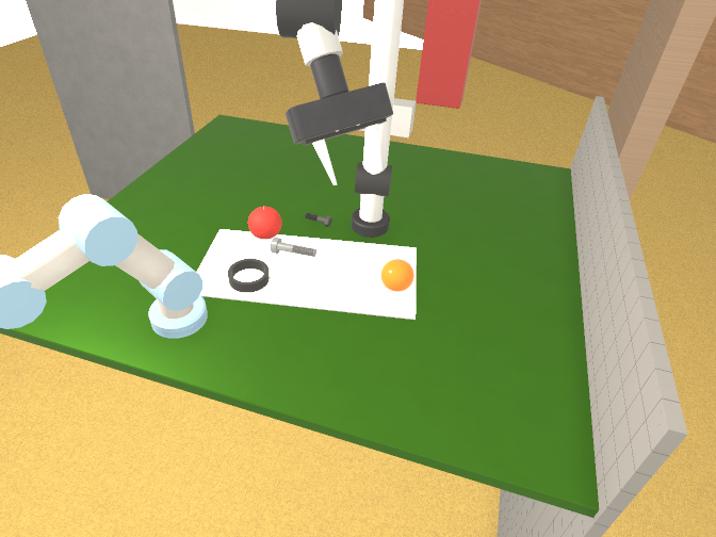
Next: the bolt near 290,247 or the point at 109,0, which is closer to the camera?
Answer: The bolt near 290,247
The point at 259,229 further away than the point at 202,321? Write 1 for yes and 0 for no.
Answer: 1
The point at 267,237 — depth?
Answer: 121 cm
